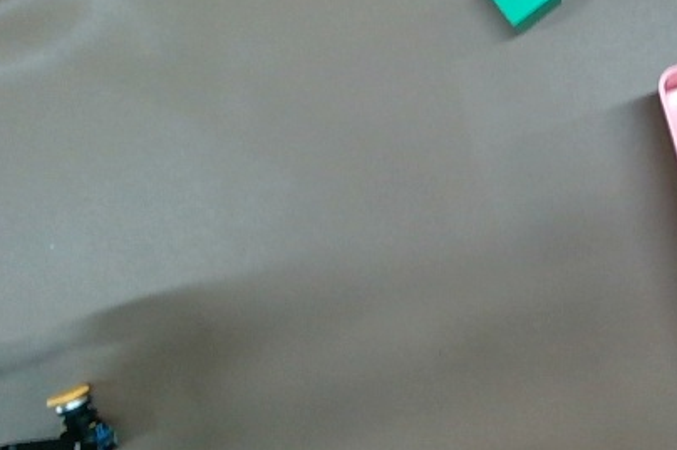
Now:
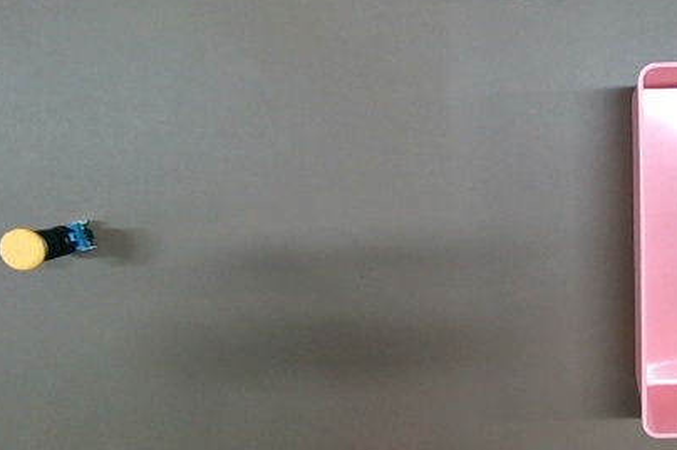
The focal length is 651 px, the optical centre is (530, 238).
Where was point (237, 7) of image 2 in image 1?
[255, 125]
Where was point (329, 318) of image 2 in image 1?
[419, 400]
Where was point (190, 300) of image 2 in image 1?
[286, 413]
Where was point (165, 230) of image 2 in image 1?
[246, 352]
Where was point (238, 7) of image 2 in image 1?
[256, 125]
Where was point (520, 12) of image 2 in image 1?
[523, 50]
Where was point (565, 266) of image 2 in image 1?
[638, 291]
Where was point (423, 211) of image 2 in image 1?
[481, 273]
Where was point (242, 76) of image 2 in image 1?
[277, 189]
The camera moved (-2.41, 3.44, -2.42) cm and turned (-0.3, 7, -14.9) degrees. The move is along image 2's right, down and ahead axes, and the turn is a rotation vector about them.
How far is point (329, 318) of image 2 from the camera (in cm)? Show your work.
Same point in image 1: (419, 400)
Lens distortion: small
Without the rotation = (419, 400) rotated by (0.3, -7, 14.9) degrees = (297, 356)
Disparity in y = 356 - 318 = 38 px
Pixels from centre = 356 - 238 = 118 px
Depth = (focal length * move down - pixels from centre * move ahead) / disparity = (651 * 3.44 - 118 * (-2.42)) / 38 = (2239.44 - (-285.56)) / 38 = 2525 / 38 = 66.4 cm
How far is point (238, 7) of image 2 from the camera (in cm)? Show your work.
Same point in image 1: (256, 125)
Lens distortion: small
Without the rotation = (256, 125) rotated by (0.3, -7, 14.9) degrees = (200, 33)
Disparity in x = 200 - 238 = -38 px
Pixels from centre = 200 - 530 = -330 px
Depth = (focal length * move right - pixels from centre * move ahead) / disparity = (651 * (-2.41) - (-330) * (-2.42)) / (-38) = (-1568.91 - 798.6) / (-38) = -2367.51 / (-38) = 62.3 cm
